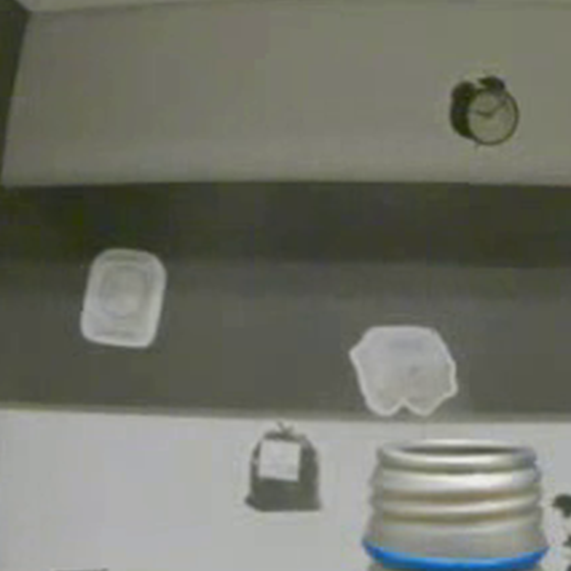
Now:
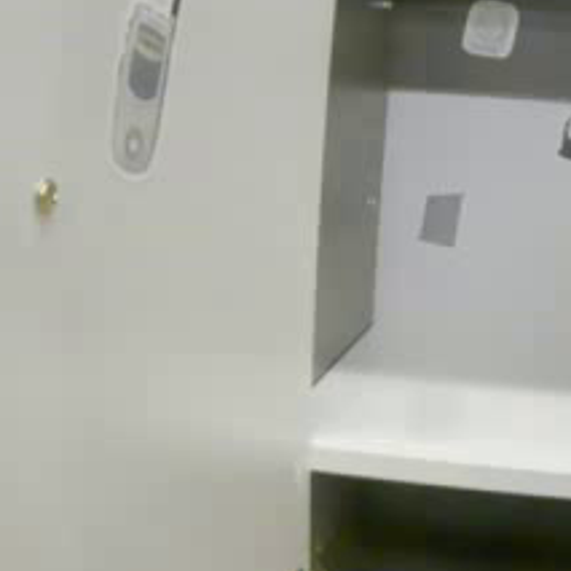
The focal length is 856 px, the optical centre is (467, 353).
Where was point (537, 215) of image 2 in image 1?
out of view
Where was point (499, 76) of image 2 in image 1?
[147, 377]
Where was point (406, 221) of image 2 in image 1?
out of view
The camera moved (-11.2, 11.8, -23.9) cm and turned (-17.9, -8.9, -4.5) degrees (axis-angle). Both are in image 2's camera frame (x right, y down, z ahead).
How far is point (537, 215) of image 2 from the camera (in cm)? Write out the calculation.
Same point in image 1: out of view, so can't triangulate
Estimated depth: about 63.8 cm
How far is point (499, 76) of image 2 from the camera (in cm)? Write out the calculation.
Same point in image 1: (147, 377)
Lens distortion: too large to triangulate
Estimated depth: about 60.6 cm
